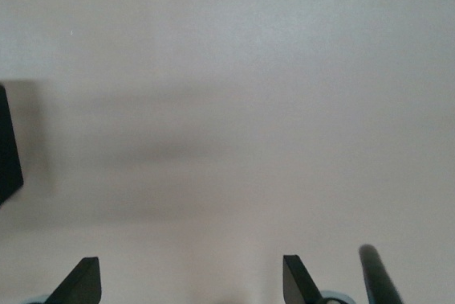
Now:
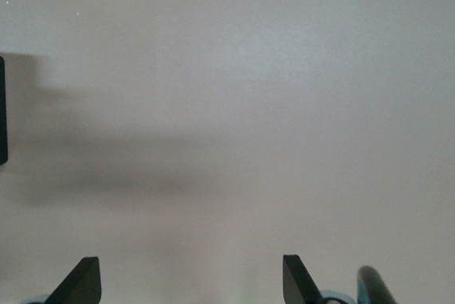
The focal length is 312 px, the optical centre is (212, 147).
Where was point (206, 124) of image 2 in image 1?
[213, 130]
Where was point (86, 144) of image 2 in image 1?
[97, 160]
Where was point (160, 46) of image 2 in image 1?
[158, 56]
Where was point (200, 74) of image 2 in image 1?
[202, 81]
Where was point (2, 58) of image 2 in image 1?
[2, 86]
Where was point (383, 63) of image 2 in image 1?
[389, 51]
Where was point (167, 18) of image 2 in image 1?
[162, 27]
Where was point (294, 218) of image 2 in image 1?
[308, 211]
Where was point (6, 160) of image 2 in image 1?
[21, 184]
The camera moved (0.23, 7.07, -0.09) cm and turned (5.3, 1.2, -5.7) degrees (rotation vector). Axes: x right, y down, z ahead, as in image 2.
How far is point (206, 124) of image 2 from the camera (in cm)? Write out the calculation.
Match in image 1: (213, 130)
Lens distortion: small
Without the rotation = (213, 130) rotated by (-5.3, -1.2, 5.7) degrees = (207, 159)
Disparity in y = 159 - 124 = 35 px
Pixels from centre = 159 - 147 = 12 px
Depth = (focal length * move down - pixels from centre * move ahead) / disparity = (312 * 7.07 - 12 * (-0.09)) / 35 = (2205.84 - (-1.08)) / 35 = 2206.92 / 35 = 63.1 cm
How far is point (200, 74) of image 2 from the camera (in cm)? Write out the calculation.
Match in image 1: (202, 81)
Lens distortion: small
Without the rotation = (202, 81) rotated by (-5.3, -1.2, 5.7) degrees = (201, 110)
Disparity in y = 110 - 74 = 36 px
Pixels from centre = 110 - 147 = -37 px
Depth = (focal length * move down - pixels from centre * move ahead) / disparity = (312 * 7.07 - (-37) * (-0.09)) / 36 = (2205.84 - 3.33) / 36 = 2202.51 / 36 = 61.2 cm
